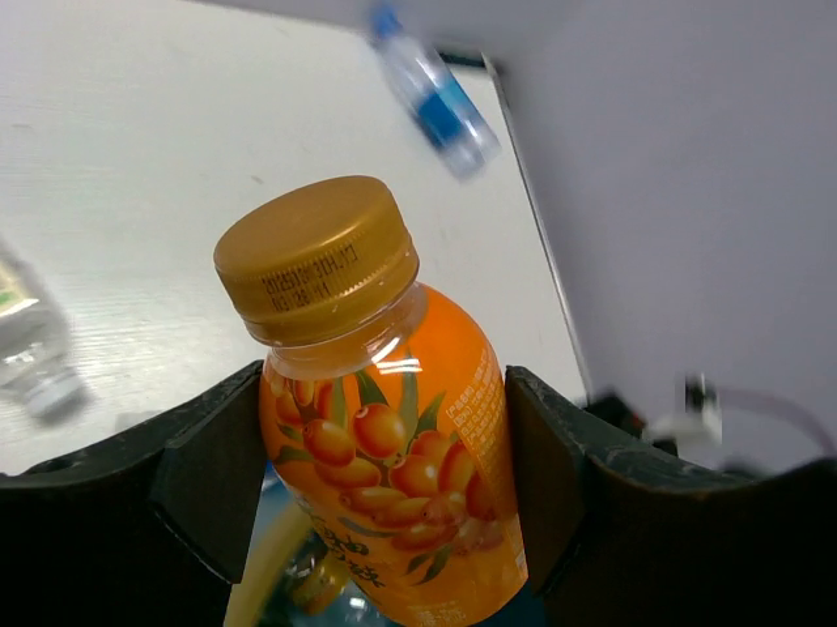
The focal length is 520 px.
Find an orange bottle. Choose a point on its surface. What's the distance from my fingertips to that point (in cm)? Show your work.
Where the fingertips would meet: pixel (390, 376), depth ≈ 14.9 cm
Orange bottle: pixel (379, 418), depth ≈ 10.5 cm
Forward = object depth - fingertip depth = 10.5 - 14.9 = -4.4 cm
Right of the fingertips ≈ -0.1 cm
Down from the fingertips ≈ 0.4 cm
Straight-line distance = √(forward² + right² + down²) = √((-4.4)² + (-0.1)² + 0.4²) = 4.4 cm
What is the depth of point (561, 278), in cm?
76.8
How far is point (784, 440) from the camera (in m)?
0.557
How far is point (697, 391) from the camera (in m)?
0.428
